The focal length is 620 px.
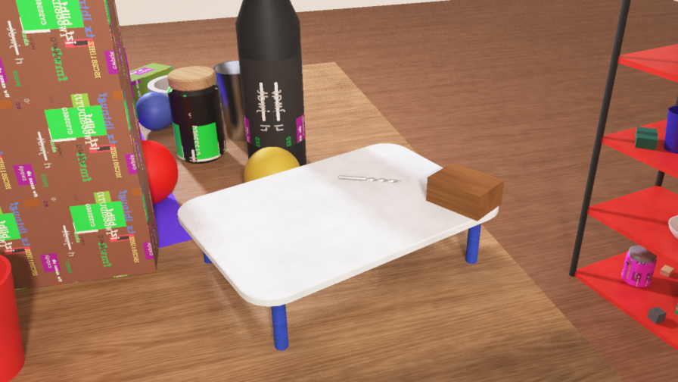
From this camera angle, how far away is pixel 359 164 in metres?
0.669

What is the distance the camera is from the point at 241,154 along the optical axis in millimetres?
850

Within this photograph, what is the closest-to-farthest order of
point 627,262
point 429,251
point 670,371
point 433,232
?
1. point 433,232
2. point 429,251
3. point 670,371
4. point 627,262

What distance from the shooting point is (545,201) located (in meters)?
2.381

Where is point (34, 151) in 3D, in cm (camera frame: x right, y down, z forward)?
(-26.0, -3.4, 53.1)

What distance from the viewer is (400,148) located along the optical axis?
2.307ft

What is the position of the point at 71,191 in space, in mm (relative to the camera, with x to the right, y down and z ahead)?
(-239, 0, 554)

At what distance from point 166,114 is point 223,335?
464 millimetres

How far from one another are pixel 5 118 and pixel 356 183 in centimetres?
32.1

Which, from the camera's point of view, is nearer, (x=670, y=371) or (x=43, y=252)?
(x=43, y=252)

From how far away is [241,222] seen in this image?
1.866 ft

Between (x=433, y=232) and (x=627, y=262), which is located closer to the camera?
(x=433, y=232)

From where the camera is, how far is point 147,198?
603 millimetres

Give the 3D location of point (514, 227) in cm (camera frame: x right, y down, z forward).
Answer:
(62.9, 12.9, 222.8)

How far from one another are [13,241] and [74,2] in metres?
0.228

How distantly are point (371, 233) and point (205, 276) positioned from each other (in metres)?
0.175

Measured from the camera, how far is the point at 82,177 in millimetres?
550

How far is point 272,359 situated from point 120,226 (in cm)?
19.8

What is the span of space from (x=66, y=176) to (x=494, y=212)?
15.30 inches

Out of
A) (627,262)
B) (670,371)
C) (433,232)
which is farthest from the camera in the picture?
(627,262)

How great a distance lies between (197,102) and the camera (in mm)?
780

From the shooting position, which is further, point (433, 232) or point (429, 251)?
point (429, 251)

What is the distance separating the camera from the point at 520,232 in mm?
2196
